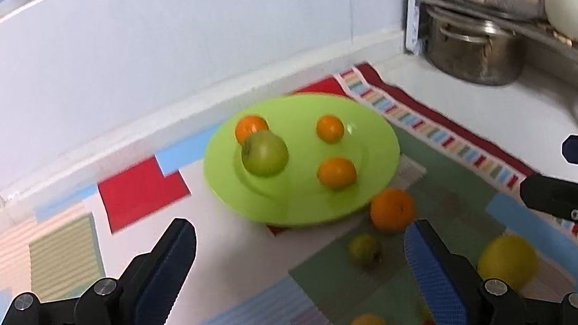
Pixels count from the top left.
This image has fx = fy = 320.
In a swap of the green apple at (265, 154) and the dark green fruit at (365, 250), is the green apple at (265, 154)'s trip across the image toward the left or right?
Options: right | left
right
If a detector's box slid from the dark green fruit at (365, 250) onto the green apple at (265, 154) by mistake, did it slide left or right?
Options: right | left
left
